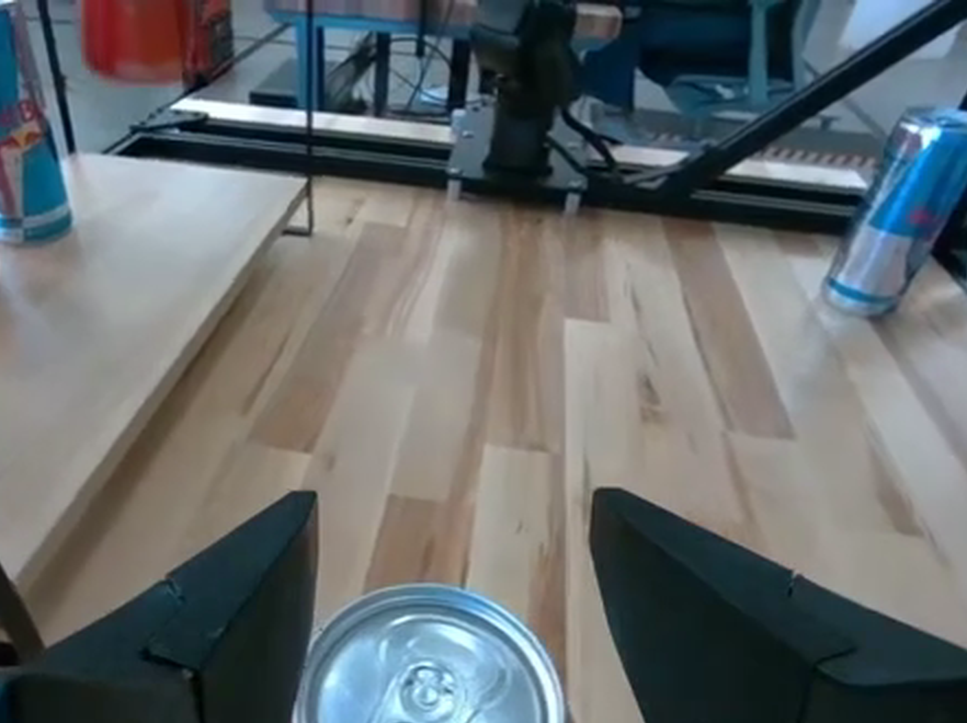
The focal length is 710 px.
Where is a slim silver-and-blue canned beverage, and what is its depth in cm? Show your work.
Location: (941, 139)
Opposite edges: (868, 189), (941, 229)
Size in pixels = sqrt((941 - 868)^2 + (229 - 189)^2) = 83 px
True size ≈ 5.2 cm
Depth = focal length * true size / size in pixels = 710 * 5.2 / 83 = 44.5 cm
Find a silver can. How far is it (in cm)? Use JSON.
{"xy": [428, 704], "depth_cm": 13.8}
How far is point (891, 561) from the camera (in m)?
0.34
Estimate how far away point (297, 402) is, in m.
0.41
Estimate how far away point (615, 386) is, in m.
0.43
